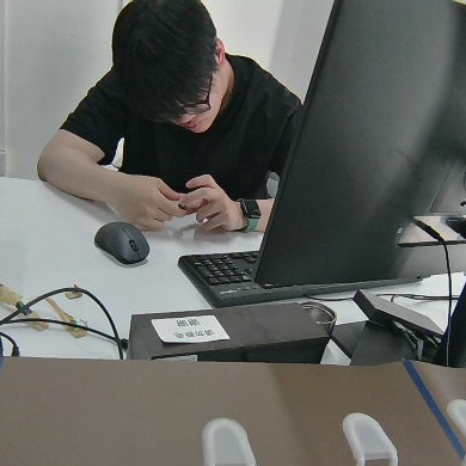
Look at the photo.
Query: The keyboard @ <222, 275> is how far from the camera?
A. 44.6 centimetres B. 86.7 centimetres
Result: B.
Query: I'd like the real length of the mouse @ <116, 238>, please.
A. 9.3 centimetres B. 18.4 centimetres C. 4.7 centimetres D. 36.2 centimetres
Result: A.
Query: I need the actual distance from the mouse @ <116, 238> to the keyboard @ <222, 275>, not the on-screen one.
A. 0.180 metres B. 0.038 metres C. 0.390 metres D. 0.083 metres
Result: A.
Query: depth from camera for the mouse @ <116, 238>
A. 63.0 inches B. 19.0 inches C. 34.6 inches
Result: C.
